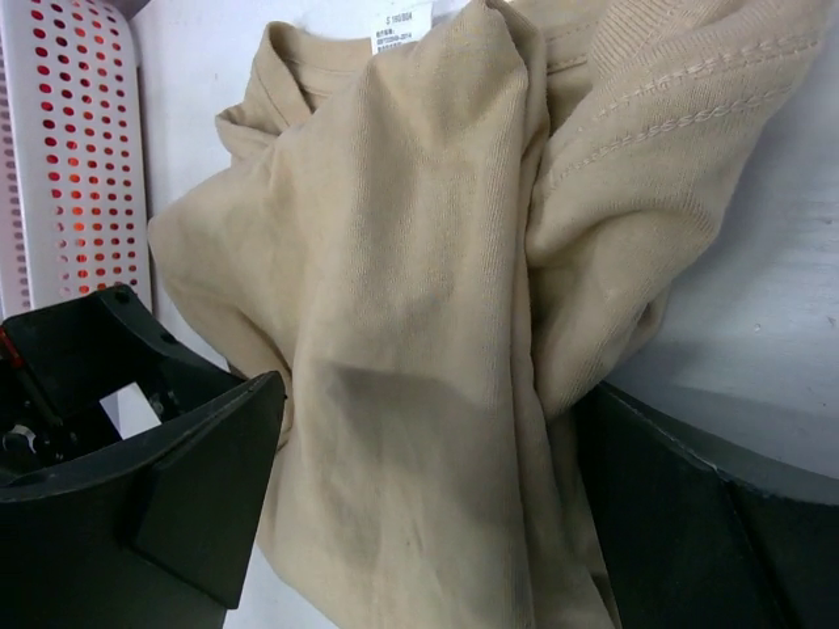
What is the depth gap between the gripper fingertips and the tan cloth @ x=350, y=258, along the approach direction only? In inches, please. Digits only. 0.8
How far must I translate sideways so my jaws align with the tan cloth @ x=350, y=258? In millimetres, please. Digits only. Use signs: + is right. -20
